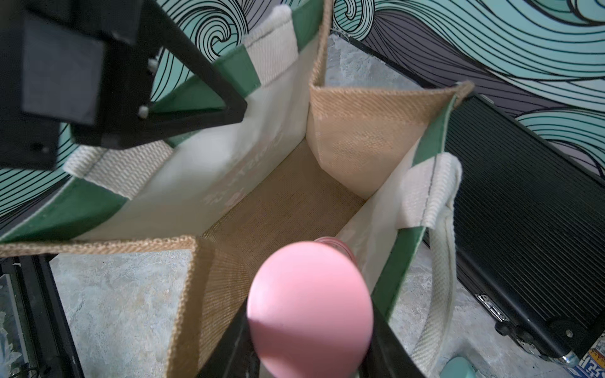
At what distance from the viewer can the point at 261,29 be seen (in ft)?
0.485

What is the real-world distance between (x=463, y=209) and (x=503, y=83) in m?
0.233

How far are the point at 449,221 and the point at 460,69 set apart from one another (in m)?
0.395

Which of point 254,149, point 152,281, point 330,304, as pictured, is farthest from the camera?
point 152,281

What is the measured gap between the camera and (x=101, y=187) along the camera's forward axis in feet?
0.407

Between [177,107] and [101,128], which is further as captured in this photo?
[177,107]

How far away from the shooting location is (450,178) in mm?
115

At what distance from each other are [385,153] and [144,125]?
6.84 inches

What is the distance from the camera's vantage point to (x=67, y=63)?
76mm

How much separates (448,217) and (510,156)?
272mm

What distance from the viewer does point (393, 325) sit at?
0.943 feet

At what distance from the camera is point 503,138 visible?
0.298m

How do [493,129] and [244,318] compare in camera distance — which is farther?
[493,129]

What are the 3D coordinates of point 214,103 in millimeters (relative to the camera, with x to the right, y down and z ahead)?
(-63, -52, 143)

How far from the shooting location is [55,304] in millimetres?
345

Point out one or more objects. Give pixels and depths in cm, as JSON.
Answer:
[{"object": "pink hourglass", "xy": [309, 307], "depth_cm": 7.3}, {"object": "flat black case", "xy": [524, 213], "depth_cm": 26.4}]

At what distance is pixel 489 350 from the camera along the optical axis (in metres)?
0.268

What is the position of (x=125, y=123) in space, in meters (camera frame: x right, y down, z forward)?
(-0.083, -0.027, 0.096)
